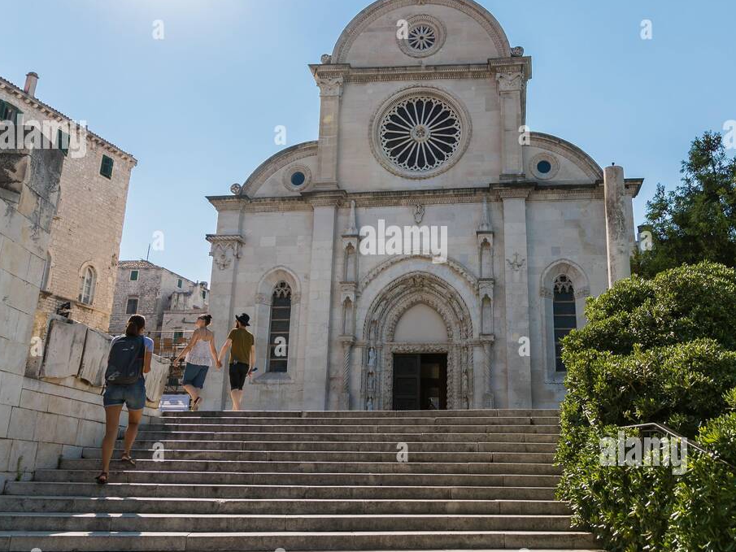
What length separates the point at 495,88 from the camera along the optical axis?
2098 cm

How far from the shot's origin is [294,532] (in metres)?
6.63

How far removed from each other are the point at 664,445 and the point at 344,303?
14396 mm

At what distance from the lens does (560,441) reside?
26.4 feet

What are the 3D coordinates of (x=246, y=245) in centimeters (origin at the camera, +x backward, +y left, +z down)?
(-2100, 396, -99)

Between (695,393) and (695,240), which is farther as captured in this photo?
(695,240)

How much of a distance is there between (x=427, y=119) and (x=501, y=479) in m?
15.5

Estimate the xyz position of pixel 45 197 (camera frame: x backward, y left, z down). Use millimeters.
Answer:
(-8420, 4163, -1011)

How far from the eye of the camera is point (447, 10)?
22.5 m

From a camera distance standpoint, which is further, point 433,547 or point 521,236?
point 521,236

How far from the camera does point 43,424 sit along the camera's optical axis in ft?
27.1

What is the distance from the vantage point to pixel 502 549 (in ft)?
20.9

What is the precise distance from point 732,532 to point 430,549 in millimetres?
2912

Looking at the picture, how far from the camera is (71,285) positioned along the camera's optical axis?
28.9 m

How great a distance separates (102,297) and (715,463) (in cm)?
3022

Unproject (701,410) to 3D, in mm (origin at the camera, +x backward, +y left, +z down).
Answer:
(-6121, -3334, 1348)

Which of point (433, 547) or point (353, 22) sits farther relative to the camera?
point (353, 22)

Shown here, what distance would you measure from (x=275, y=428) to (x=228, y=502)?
3667 mm

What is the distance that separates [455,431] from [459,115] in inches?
523

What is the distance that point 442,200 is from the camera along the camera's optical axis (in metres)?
20.0

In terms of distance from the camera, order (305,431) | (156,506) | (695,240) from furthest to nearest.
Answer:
1. (695,240)
2. (305,431)
3. (156,506)

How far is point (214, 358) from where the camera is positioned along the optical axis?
1211cm

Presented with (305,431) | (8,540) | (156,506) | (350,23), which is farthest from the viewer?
(350,23)
